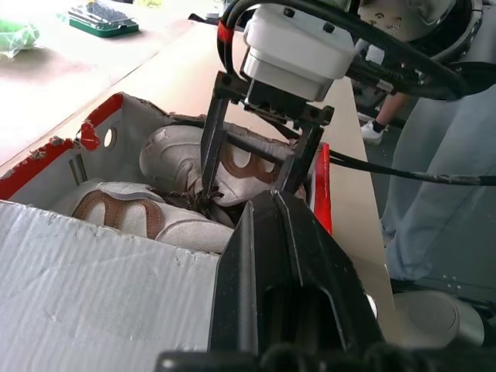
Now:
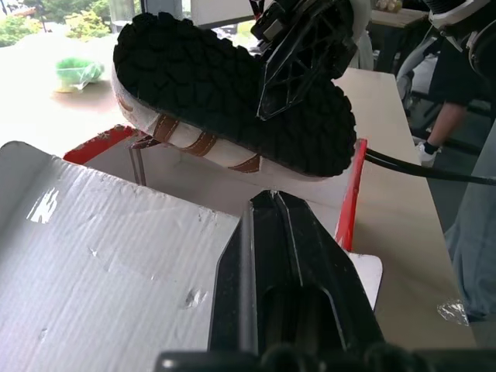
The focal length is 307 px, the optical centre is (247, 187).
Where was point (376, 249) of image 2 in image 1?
hidden
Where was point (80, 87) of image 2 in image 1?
[10, 54]
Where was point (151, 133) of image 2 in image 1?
moved
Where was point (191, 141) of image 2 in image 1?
moved
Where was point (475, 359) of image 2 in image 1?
on the gripper
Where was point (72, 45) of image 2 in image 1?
out of view
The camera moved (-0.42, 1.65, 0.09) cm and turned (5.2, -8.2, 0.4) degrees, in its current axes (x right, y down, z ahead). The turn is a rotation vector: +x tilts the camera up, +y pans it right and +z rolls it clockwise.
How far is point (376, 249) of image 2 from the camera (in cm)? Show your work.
In image 1: hidden, so can't triangulate
Depth ≈ 26.7 cm
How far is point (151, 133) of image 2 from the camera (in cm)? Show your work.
In image 1: it moved, so can't triangulate
Depth ≈ 15.8 cm
